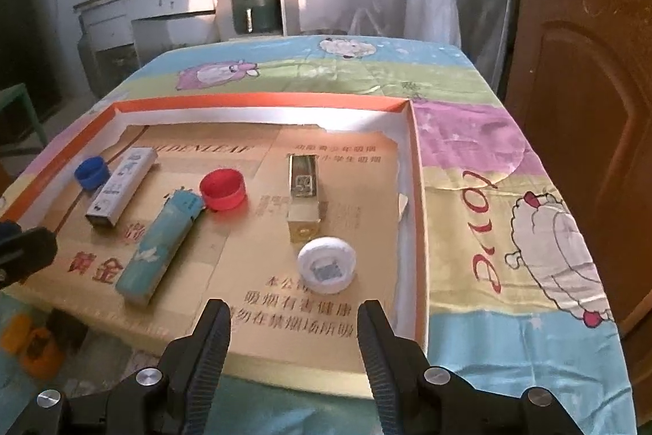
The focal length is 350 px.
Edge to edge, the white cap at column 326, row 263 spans thirty millimetres.
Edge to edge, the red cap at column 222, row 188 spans thirty millimetres.
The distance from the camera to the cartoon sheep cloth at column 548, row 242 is one hundred ninety-two millimetres.
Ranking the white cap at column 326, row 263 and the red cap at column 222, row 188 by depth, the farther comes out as the red cap.
